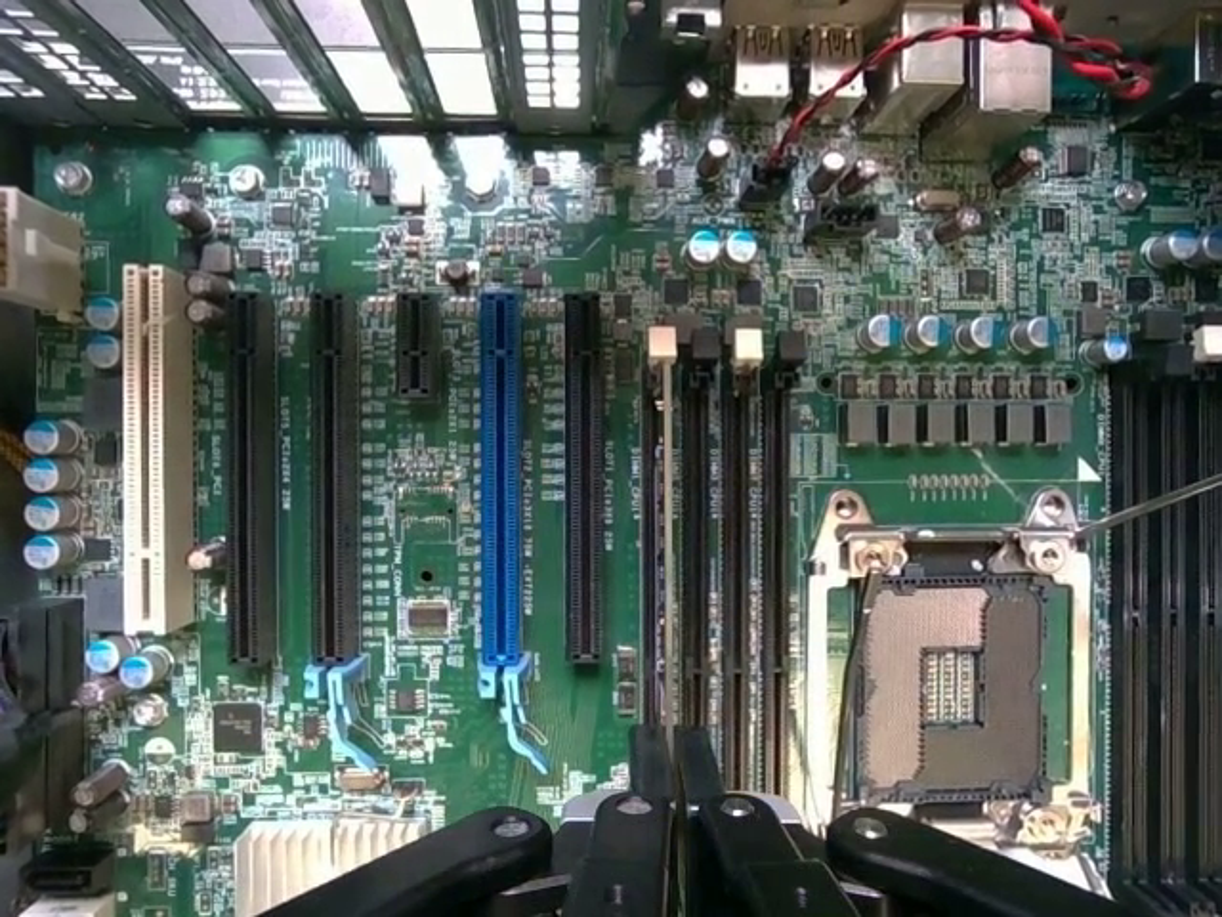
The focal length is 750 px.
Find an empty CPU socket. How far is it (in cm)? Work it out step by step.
Location: (949, 690)
Edge pixels: (948, 799), (953, 577)
Span in pixels = sqrt((953 - 948)^2 + (799 - 577)^2) = 222 px
True span: about 5.8 cm
Distance from the camera = focal length * true span / span in pixels = 750 * 5.8 / 222 = 19.6 cm
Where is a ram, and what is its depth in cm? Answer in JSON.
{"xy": [663, 554], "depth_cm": 19.0}
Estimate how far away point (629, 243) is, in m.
0.193
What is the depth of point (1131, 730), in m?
0.196
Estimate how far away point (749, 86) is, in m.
0.178
